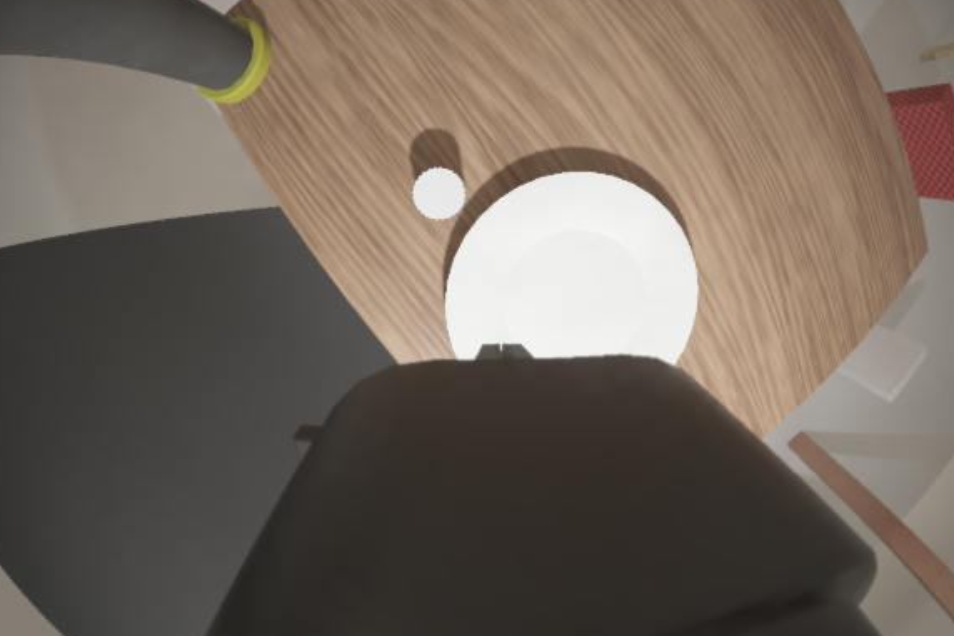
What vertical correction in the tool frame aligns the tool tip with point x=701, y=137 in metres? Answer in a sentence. To line the gripper up with point x=701, y=137 in its own frame, it must move 0.118 metres up.
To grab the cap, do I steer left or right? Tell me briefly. The cap is positioned to the gripper's left.
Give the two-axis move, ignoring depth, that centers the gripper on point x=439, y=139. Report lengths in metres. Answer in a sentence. Aiming the tool tip at point x=439, y=139 without moving forward requires 0.038 metres left and 0.104 metres up.
